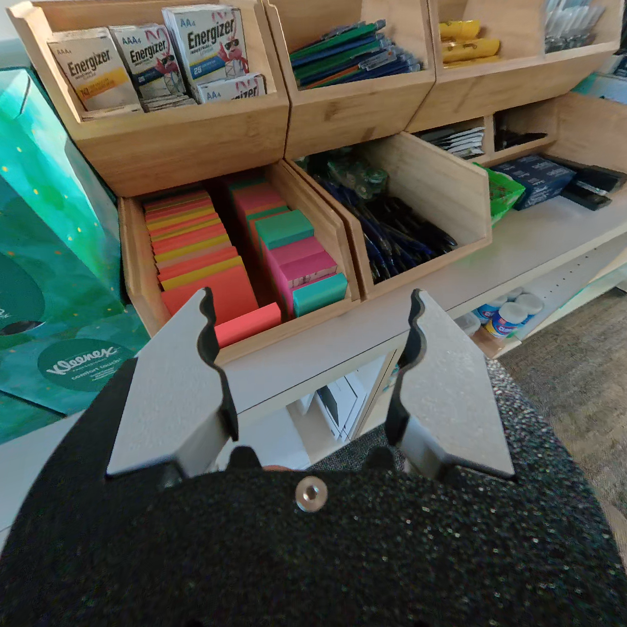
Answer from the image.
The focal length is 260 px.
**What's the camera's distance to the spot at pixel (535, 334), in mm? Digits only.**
1307

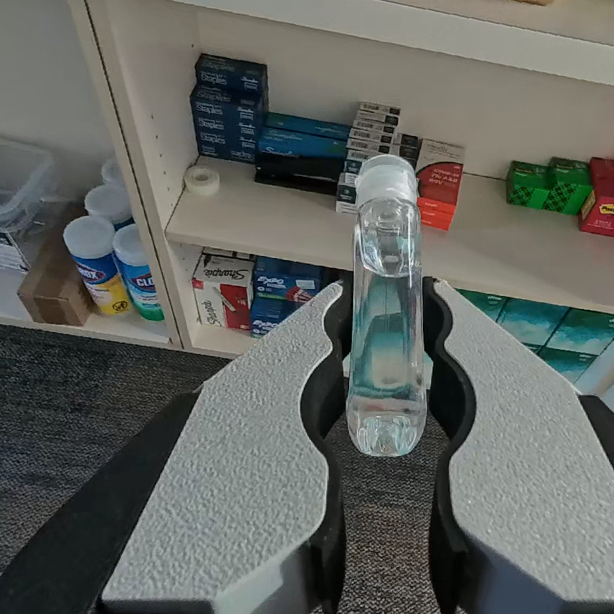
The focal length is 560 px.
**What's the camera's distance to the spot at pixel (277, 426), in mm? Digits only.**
88

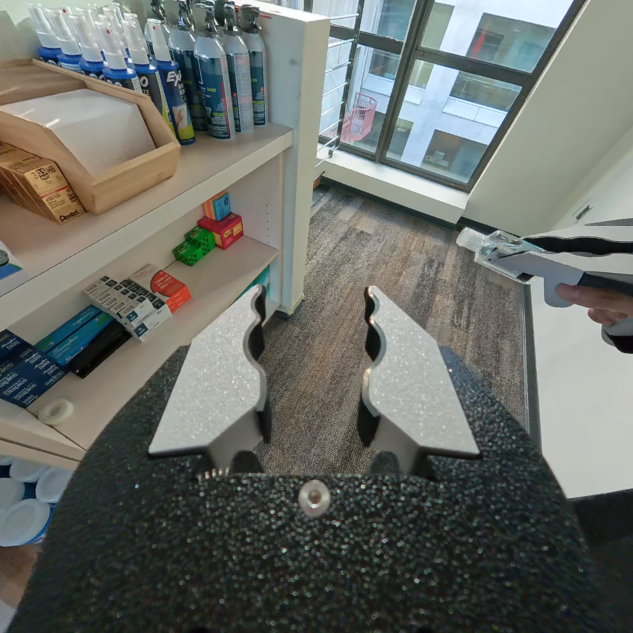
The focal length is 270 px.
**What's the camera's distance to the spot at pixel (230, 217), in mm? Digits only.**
1017

